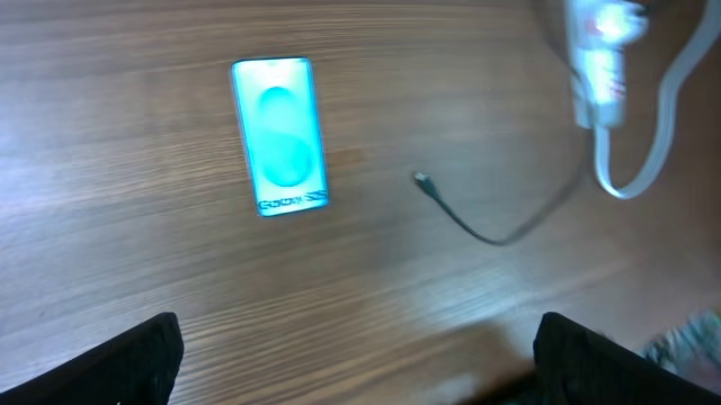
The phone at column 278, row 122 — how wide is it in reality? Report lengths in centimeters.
The breadth of the phone at column 278, row 122 is about 7.3 centimeters.
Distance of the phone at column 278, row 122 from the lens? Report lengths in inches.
Seen from the camera, the phone at column 278, row 122 lies at a depth of 13.7 inches.
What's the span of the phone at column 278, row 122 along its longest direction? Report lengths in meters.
Based on the photo, the length of the phone at column 278, row 122 is estimated at 0.145 meters.
